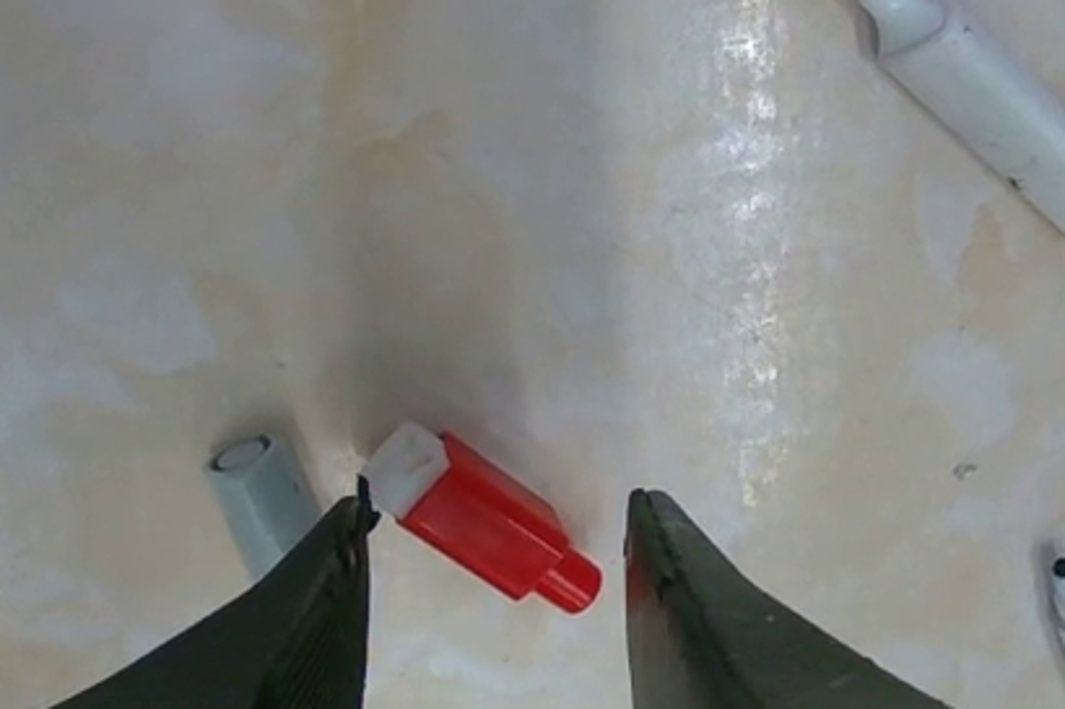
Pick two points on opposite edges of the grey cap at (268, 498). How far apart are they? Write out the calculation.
True size ≈ 1.3 cm
Opposite edges: (224, 518), (307, 481)
Size in pixels = √((307 − 224)² + (518 − 481)²) = 91 px
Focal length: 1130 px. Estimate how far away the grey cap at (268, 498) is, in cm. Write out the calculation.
Depth = focal length × true size / size in pixels = 1130 × 1.3 / 91 = 16.1 cm
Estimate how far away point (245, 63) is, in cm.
14.3
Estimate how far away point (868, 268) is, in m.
0.172
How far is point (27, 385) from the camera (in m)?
0.153
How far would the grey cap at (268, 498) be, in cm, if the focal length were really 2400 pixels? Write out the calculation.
Depth = focal length × true size / size in pixels = 2400 × 1.3 / 91 = 34.3 cm
